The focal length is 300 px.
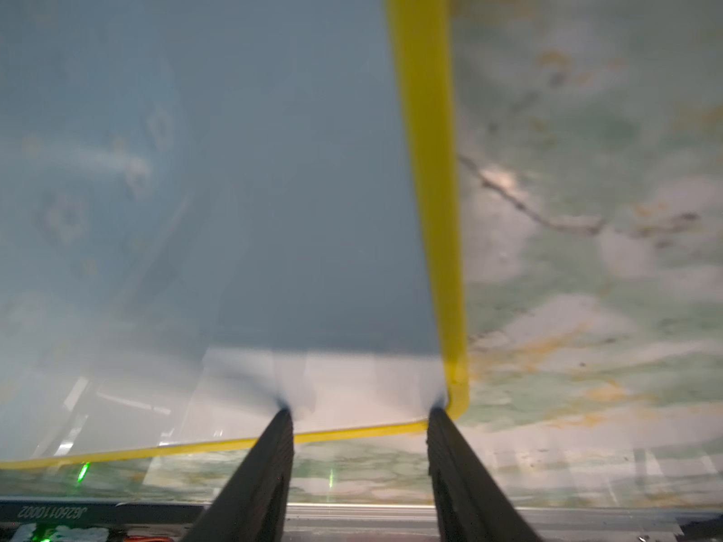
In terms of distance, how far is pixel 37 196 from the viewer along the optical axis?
4.5 centimetres

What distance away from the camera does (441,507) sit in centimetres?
8.6

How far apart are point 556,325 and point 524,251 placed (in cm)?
2.9

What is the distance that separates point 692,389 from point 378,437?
100 millimetres

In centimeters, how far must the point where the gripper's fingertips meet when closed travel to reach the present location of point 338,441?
3.9

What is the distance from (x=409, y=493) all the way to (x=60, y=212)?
0.22 metres

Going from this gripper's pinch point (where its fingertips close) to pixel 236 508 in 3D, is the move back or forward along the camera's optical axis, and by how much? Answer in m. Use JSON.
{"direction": "back", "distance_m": 0.037}

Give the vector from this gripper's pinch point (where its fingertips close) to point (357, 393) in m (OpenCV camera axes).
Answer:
(0.001, -0.010, 0.001)

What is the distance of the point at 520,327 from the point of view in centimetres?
7.2

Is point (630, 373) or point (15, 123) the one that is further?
point (630, 373)

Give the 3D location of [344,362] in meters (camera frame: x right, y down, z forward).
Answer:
(-0.005, 0.024, 0.086)

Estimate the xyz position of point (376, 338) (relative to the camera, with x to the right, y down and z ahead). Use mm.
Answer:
(4, 16, 79)

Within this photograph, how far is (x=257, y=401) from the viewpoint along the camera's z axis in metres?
0.10

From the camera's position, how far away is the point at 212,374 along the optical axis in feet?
0.30

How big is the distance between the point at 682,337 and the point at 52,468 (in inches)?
10.57

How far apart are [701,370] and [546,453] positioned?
2.76 inches

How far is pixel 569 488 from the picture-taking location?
178 mm

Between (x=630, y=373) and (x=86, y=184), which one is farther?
(x=630, y=373)

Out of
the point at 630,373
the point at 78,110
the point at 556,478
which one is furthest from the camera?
the point at 556,478

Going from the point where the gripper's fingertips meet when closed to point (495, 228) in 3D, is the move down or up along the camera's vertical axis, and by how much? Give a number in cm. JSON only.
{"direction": "up", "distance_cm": 5.2}

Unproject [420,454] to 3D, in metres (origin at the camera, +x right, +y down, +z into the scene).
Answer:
(0.026, 0.075, 0.138)

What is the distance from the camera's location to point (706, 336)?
0.235 feet

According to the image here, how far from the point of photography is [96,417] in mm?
115

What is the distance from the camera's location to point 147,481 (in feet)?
0.61

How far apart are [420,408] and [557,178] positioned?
0.273 ft

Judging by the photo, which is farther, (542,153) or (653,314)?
(653,314)

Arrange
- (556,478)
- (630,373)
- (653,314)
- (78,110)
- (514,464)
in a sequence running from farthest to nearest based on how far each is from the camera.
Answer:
1. (556,478)
2. (514,464)
3. (630,373)
4. (653,314)
5. (78,110)
